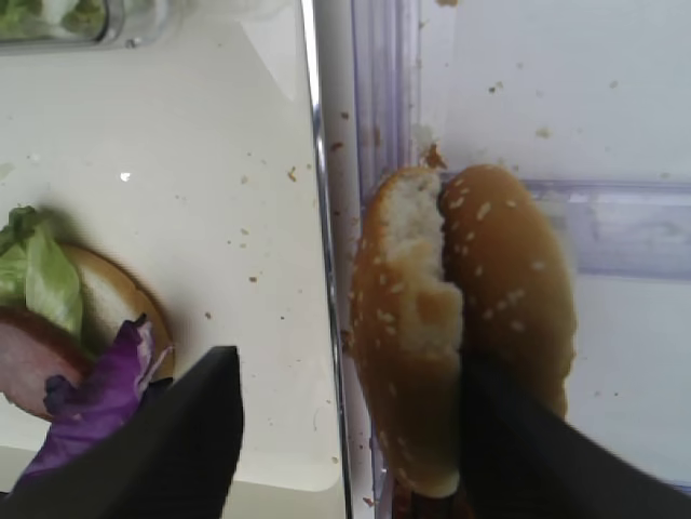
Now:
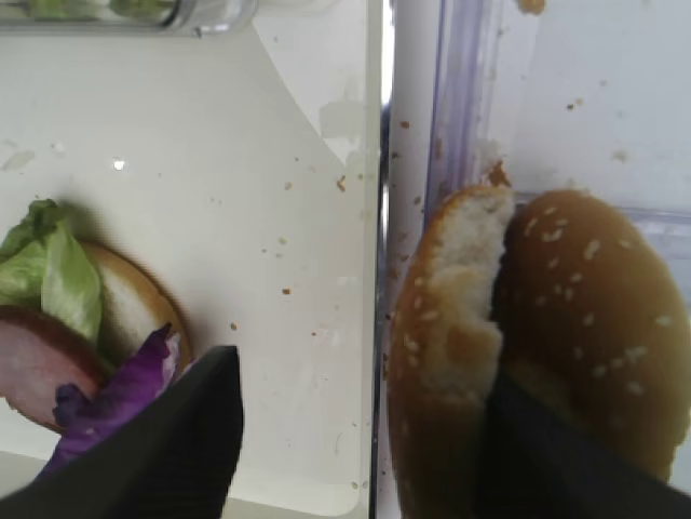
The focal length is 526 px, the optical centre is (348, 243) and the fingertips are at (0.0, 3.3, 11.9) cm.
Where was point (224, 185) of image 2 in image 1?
[186, 183]
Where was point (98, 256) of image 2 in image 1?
[77, 256]
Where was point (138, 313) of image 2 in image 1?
[117, 306]
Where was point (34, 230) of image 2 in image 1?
[14, 235]
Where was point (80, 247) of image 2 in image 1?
[59, 248]
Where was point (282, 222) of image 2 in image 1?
[242, 214]
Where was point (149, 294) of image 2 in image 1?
[126, 289]
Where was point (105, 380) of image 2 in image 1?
[89, 369]
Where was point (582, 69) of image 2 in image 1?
[499, 54]
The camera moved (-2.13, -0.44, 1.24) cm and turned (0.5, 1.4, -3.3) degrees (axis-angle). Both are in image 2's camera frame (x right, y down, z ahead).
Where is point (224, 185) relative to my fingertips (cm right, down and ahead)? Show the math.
In image 1: (186, 183)
Lens distortion: small
Corrected for the turn = (186, 183) rotated by (-0.5, -1.4, 3.3) degrees = (176, 178)
Shift in x = 176 - 224 = -48 px
Pixels from centre = 176 - 348 = -172 px
Depth = (focal length · move right - pixels from centre · move ahead) / shift = (526 · (-2.13) - (-172) · 1.24) / (-48) = (-1120.38 - (-213.28)) / (-48) = -907.1 / (-48) = 18.9 cm
Right of the camera = (x - centre x) · depth / focal length = (224 - 348) · 18.9 / 526 = -4.5 cm
Down from the camera = (y - centre y) · depth / focal length = (185 - 243) · 18.9 / 526 = -2.1 cm
From the fingertips = (right, down, depth) - fingertips = (-4.5, -2.1, 18.9) - (0.0, 3.3, 11.9) = (-4.5, -5.4, 7.0) cm
Between the fingers? no
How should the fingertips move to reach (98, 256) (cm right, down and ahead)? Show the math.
In image 1: (77, 256)
Lens distortion: small
Corrected for the turn = (77, 256) rotated by (-0.5, -1.4, 3.3) degrees = (60, 245)
Shift in x = 60 - 98 = -38 px
Pixels from centre = 60 - 348 = -288 px
Depth = (focal length · move right - pixels from centre · move ahead) / shift = (526 · (-2.13) - (-288) · 1.24) / (-38) = (-1120.38 - (-357.12)) / (-38) = -763.26 / (-38) = 20.1 cm
Right of the camera = (x - centre x) · depth / focal length = (98 - 348) · 20.1 / 526 = -9.6 cm
Down from the camera = (y - centre y) · depth / focal length = (256 - 243) · 20.1 / 526 = 0.5 cm
From the fingertips = (right, down, depth) - fingertips = (-9.6, 0.5, 20.1) - (0.0, 3.3, 11.9) = (-9.6, -2.8, 8.2) cm
Between the fingers? no
